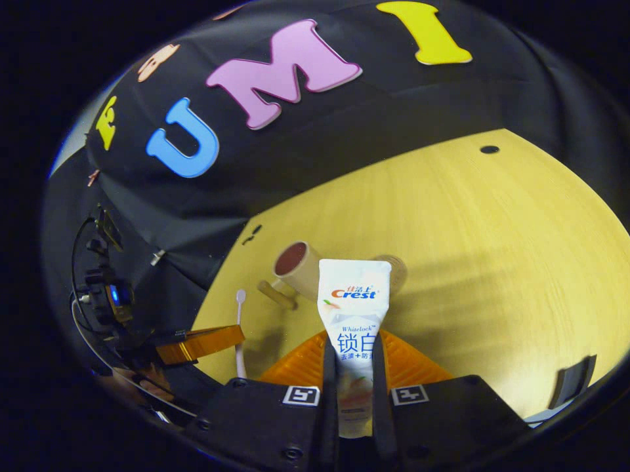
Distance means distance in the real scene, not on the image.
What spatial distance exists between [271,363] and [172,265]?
3.223ft

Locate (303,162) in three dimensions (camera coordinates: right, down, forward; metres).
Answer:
(-0.044, -0.274, 0.660)

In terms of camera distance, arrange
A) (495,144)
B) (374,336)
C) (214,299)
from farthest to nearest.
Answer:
1. (214,299)
2. (495,144)
3. (374,336)

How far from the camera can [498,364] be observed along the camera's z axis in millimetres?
120

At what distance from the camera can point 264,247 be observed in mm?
683

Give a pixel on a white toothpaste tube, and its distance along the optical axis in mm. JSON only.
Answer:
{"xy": [354, 308], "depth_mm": 122}

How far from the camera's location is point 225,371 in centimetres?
38.8

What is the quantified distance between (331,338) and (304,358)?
2.3cm

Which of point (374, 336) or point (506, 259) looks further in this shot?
point (506, 259)

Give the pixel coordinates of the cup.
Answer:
[295,266]

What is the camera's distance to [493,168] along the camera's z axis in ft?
1.049

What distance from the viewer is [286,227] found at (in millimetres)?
689

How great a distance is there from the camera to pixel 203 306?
2.251 ft

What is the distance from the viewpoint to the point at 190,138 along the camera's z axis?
0.563 m

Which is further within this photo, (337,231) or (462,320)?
(337,231)

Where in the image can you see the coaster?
(396,267)

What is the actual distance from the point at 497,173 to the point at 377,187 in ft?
1.039

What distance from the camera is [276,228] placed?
2.406 feet

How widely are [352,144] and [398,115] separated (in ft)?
0.576

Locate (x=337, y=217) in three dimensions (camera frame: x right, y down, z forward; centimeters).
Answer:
(5.8, -5.4, 54.4)
